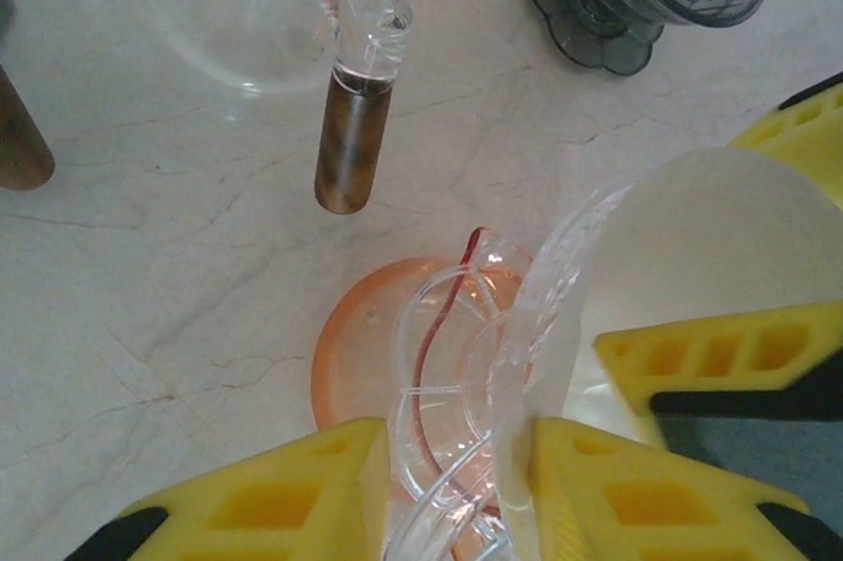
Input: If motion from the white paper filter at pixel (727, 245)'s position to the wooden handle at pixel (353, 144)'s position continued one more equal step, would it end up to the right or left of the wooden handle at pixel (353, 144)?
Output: left
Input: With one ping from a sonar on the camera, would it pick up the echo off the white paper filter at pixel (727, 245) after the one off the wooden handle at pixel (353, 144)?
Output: no
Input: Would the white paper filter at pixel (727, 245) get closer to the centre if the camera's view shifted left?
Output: no
